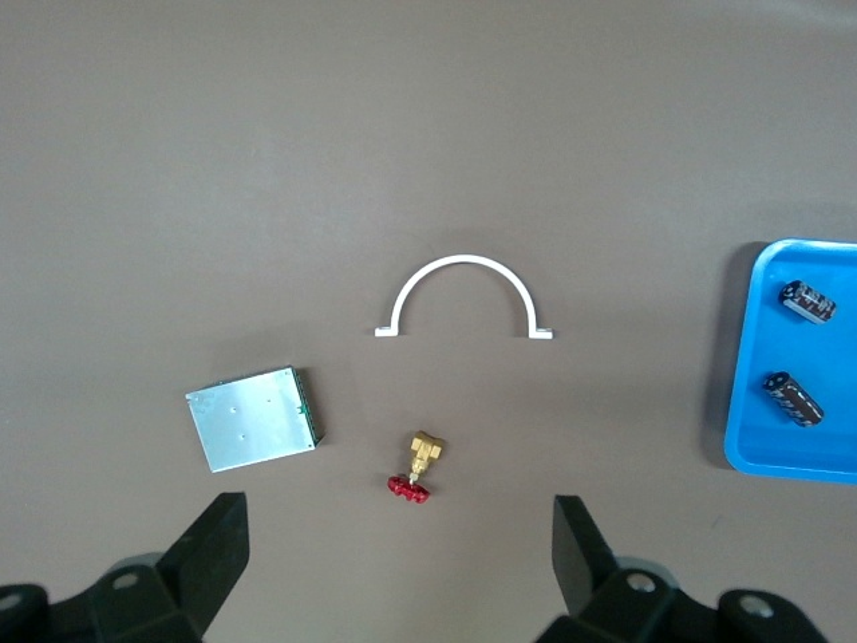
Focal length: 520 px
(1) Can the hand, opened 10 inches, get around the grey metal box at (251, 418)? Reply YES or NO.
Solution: YES
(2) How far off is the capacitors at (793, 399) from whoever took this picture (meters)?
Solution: 0.562 meters
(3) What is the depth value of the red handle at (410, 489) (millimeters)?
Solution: 601 millimeters
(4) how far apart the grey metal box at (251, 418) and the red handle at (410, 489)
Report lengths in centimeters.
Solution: 20.1 centimeters
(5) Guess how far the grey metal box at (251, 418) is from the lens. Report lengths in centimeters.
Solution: 59.6 centimeters
